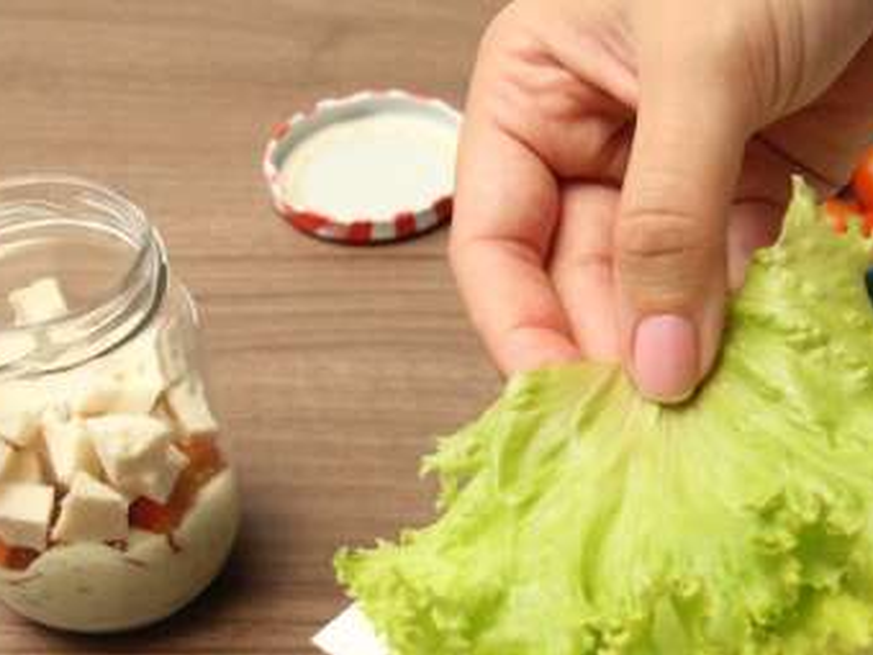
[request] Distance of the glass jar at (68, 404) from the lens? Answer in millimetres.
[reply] about 609 mm
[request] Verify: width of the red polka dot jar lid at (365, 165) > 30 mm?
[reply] yes
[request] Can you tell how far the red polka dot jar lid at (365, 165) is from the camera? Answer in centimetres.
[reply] about 76.4 cm
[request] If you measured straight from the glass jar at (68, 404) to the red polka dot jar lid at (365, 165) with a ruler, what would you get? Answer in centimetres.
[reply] about 18.4 cm
